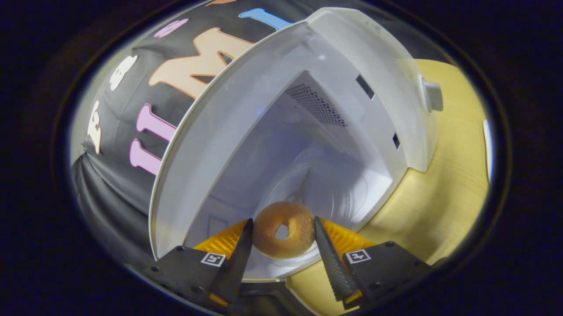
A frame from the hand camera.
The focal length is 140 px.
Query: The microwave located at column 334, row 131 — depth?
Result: That's 149 mm.
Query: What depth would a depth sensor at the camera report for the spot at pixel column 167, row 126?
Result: Approximately 349 mm.
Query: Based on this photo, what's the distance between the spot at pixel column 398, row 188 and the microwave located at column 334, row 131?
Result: Roughly 146 mm.
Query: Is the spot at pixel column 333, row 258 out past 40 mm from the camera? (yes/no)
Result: Yes.
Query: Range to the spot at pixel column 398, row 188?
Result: 158 mm or so.
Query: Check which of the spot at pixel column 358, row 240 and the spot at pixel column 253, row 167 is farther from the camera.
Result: My answer is the spot at pixel column 253, row 167.
